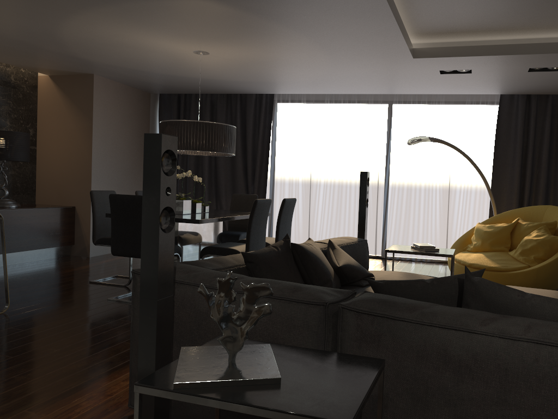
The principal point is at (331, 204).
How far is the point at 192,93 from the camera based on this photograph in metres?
7.65

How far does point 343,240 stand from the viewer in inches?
156

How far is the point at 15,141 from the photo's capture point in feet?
19.1

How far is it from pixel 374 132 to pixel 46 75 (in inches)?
189

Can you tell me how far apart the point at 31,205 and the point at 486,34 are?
609cm

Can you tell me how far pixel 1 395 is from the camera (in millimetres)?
2397

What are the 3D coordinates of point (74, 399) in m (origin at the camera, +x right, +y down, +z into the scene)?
(-1.28, 0.97, 2.38)

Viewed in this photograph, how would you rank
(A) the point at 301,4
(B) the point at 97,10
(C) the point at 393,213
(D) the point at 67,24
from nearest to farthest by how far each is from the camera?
(A) the point at 301,4
(B) the point at 97,10
(D) the point at 67,24
(C) the point at 393,213

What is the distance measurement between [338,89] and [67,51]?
3.41 metres

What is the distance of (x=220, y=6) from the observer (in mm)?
3814

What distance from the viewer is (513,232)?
5428 millimetres

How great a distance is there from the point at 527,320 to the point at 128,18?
4.07 m

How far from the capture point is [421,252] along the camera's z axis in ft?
14.0

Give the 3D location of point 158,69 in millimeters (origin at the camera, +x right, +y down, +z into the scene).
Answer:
(-2181, -1711, 6051)

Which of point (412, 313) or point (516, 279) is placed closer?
point (412, 313)

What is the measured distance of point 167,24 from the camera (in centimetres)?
431

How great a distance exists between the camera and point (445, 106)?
7349 mm

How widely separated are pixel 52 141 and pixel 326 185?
4014mm

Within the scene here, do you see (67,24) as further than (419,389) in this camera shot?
Yes

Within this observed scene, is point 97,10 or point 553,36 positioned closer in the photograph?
point 97,10

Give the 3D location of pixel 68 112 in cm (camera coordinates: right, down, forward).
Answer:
(-365, -127, 665)

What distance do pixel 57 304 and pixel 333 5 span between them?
3.40 m

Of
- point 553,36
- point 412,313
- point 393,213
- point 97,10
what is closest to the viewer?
point 412,313
